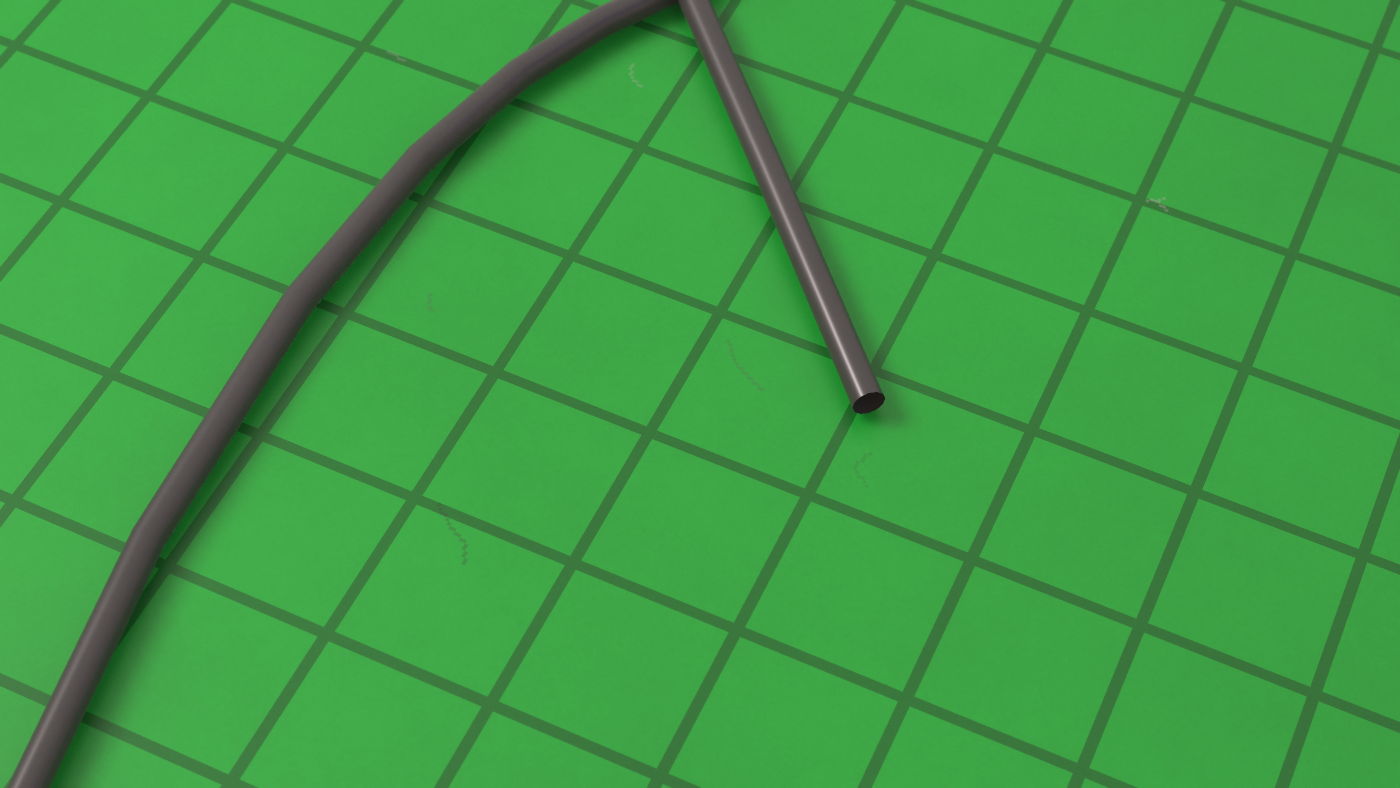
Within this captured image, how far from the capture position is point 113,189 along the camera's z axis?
1.341 ft

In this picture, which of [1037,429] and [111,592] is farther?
[1037,429]

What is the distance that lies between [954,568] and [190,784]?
115 mm

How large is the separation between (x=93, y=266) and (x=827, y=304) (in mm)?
118

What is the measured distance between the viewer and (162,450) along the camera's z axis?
0.378m

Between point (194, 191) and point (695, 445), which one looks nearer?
point (695, 445)

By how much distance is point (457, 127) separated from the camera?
414 millimetres

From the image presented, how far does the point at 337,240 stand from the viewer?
397mm

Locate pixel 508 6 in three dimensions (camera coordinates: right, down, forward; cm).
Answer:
(-3.4, -6.8, 43.8)

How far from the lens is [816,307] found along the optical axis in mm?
394

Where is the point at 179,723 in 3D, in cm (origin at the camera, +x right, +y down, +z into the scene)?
(-7.3, 4.6, 35.0)

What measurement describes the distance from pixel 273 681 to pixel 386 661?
0.016 metres

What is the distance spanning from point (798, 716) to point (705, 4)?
0.139m

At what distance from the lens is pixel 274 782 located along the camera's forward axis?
13.56 inches

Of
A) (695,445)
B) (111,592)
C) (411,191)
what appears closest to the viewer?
(111,592)

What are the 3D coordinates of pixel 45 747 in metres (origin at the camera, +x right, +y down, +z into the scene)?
(-0.090, 0.048, 0.341)

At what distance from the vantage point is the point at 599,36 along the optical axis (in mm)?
430

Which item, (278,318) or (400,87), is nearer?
(278,318)

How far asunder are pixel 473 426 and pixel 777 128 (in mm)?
80

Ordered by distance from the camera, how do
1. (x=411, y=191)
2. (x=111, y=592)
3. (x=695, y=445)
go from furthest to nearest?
(x=411, y=191), (x=695, y=445), (x=111, y=592)

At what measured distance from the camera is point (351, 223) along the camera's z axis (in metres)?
0.399

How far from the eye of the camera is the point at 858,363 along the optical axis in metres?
0.386
